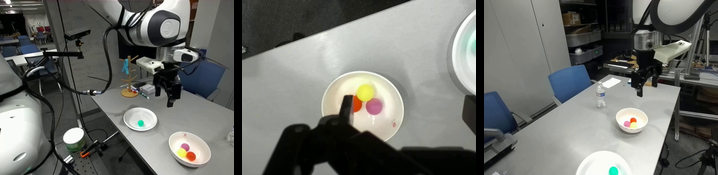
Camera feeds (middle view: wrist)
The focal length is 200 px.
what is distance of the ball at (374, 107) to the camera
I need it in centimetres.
45.7 cm
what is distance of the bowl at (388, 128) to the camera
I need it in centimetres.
45.9 cm
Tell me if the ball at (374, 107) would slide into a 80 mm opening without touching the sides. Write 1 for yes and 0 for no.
1
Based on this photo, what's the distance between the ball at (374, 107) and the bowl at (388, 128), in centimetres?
5.7 cm
